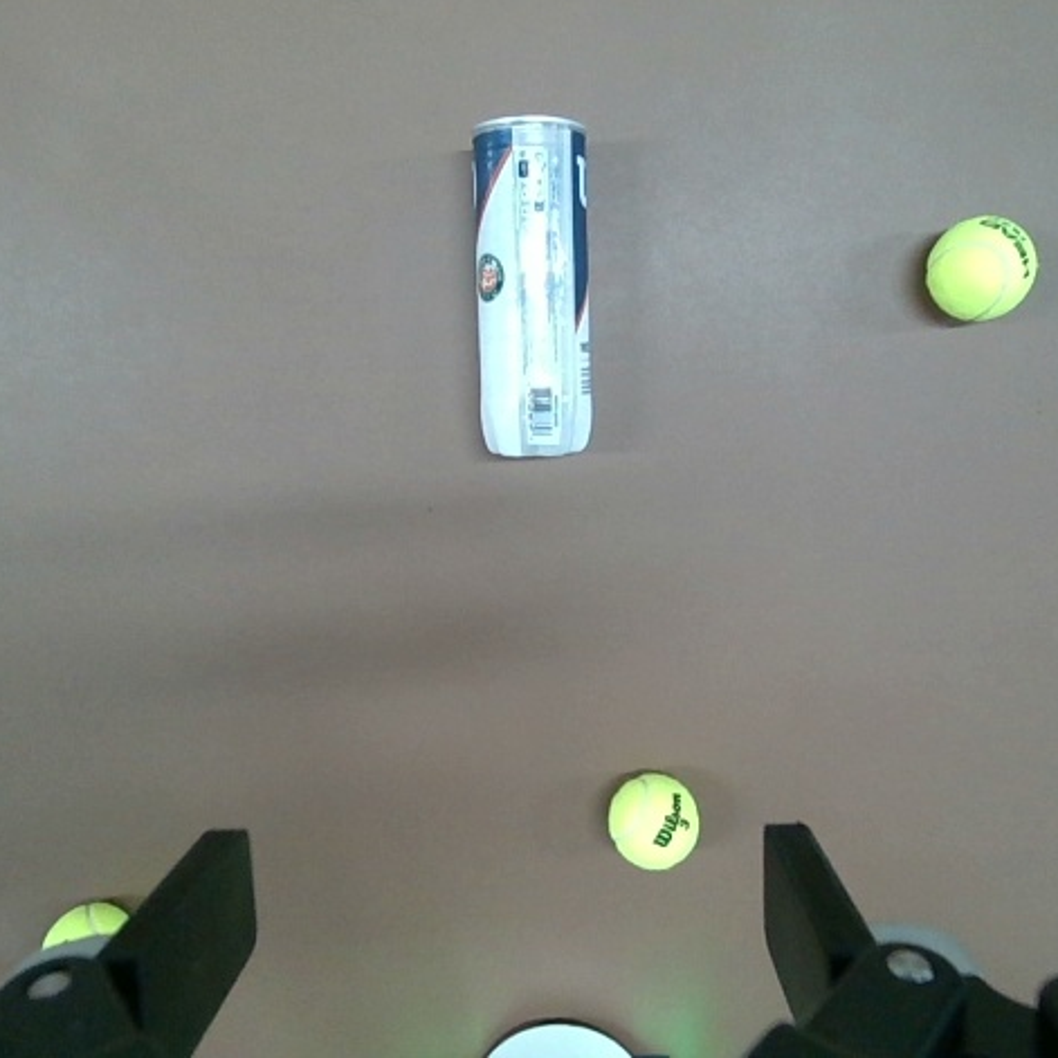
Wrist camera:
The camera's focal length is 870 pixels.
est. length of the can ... 20.7cm
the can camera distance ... 53.2cm
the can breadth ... 7.1cm
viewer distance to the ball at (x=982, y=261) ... 55.2cm
